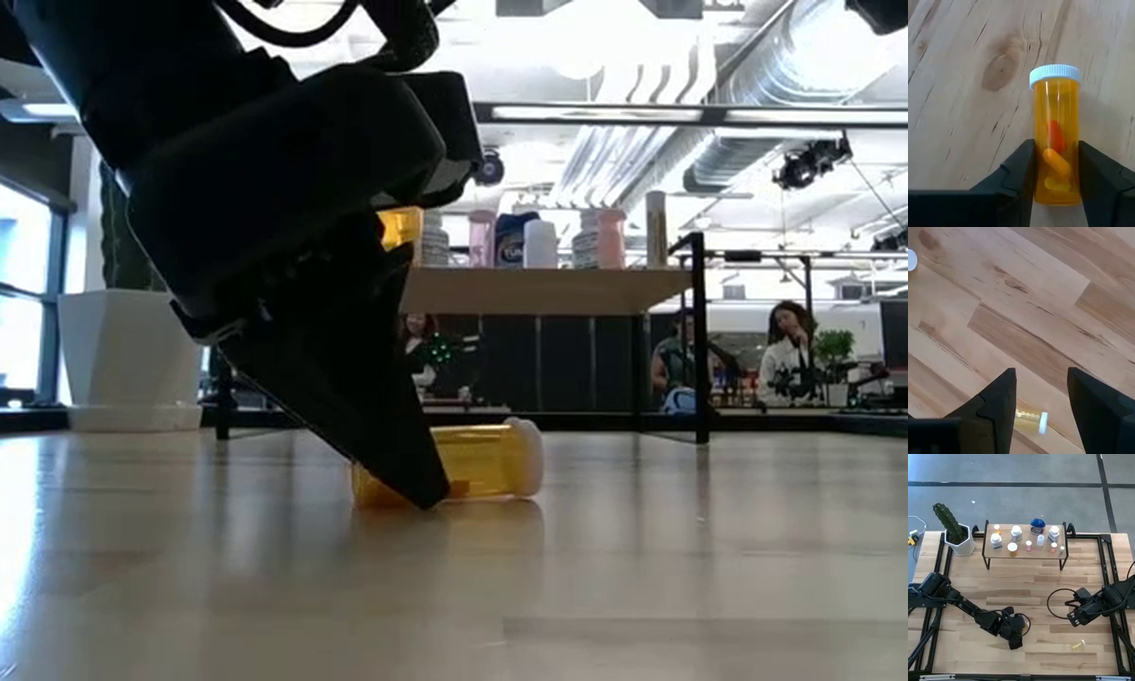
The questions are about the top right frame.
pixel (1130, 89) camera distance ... 115 millimeters.
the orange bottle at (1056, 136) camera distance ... 88 millimeters.
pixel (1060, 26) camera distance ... 126 millimeters.
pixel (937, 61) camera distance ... 123 millimeters.
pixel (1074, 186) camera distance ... 87 millimeters.
